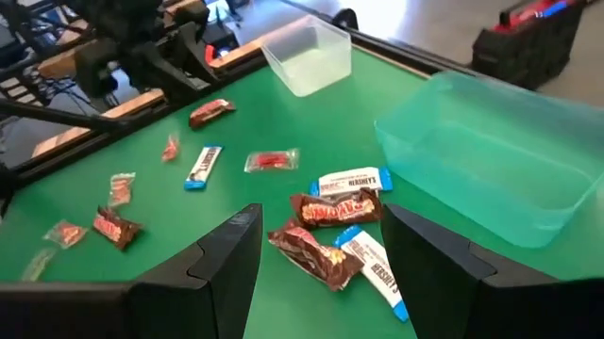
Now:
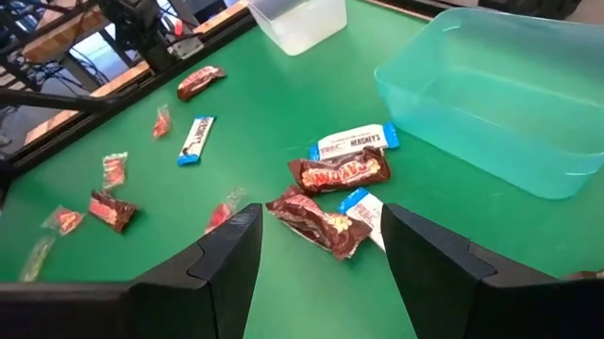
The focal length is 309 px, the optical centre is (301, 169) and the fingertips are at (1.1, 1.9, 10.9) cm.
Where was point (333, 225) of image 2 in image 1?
[328, 258]
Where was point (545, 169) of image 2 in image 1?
[520, 221]
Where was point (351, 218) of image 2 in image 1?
[345, 253]
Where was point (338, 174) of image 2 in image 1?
[335, 211]
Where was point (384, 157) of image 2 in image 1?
[378, 199]
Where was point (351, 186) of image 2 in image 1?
[347, 223]
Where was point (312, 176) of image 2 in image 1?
[312, 211]
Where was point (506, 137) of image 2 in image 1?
[487, 190]
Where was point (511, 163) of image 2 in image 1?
[491, 213]
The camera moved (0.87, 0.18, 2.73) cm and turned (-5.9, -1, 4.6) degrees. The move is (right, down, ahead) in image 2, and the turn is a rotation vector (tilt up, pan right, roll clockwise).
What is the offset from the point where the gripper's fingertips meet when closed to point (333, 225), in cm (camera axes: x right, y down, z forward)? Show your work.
In image 1: (328, 258)
Lens distortion: small
With the camera's turn undone = (328, 258) rotated by (5.9, 1, -4.6) degrees = (338, 222)
Shift in x = 338 - 333 = 5 px, too small to triangulate
Estimated depth ≈ 25.0 cm
Right of the camera = (x - centre x) × depth / focal length = (333 - 301) × 25.0 / 309 = 2.6 cm
Down from the camera = (y - centre y) × depth / focal length = (225 - 169) × 25.0 / 309 = 4.5 cm
Offset = (right, down, depth) - fingertips = (2.6, 4.5, 25.0) - (1.1, 1.9, 10.9) = (1.5, 2.6, 14.1) cm
Is that point where the fingertips would close? no
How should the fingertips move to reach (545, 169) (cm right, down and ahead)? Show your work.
In image 1: (520, 221)
Lens distortion: small
With the camera's turn undone = (520, 221) rotated by (5.9, 1, -4.6) degrees = (528, 171)
Shift in x = 528 - 545 = -17 px
Pixels from centre = 528 - 301 = 227 px
Depth = (focal length × move right - pixels from centre × move ahead) / shift = (309 × 0.87 - 227 × 2.73) / (-17) = (268.83 - 619.71) / (-17) = -350.88 / (-17) = 20.6 cm
Right of the camera ≈ 16.6 cm
Down from the camera ≈ 0.1 cm
Offset = (right, down, depth) - fingertips = (16.6, 0.1, 20.6) - (1.1, 1.9, 10.9) = (15.5, -1.8, 9.7) cm
Is that point where the fingertips would close? no
